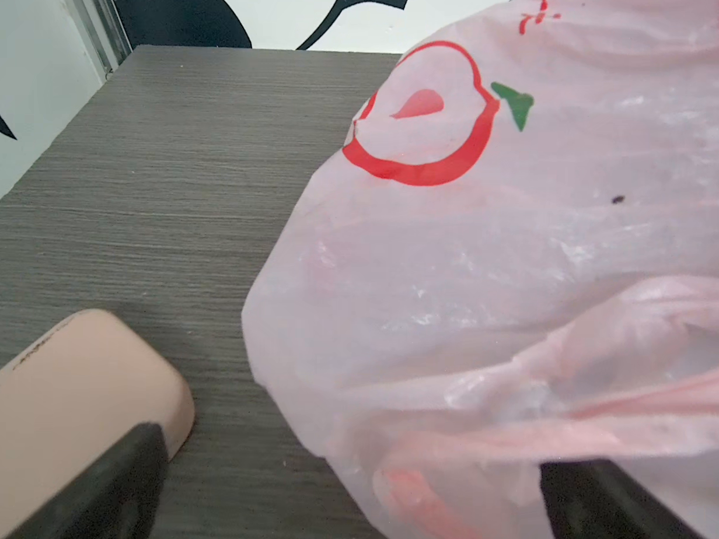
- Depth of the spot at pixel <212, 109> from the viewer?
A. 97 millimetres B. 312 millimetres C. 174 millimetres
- B
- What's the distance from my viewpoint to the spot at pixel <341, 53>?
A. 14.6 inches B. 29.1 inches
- A
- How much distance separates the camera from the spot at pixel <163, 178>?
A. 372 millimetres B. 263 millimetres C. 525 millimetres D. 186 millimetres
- B
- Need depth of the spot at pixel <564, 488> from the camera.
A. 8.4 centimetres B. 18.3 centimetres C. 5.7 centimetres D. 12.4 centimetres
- A
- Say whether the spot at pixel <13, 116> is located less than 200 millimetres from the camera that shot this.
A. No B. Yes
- A
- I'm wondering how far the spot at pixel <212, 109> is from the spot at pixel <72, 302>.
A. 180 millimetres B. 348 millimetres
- A
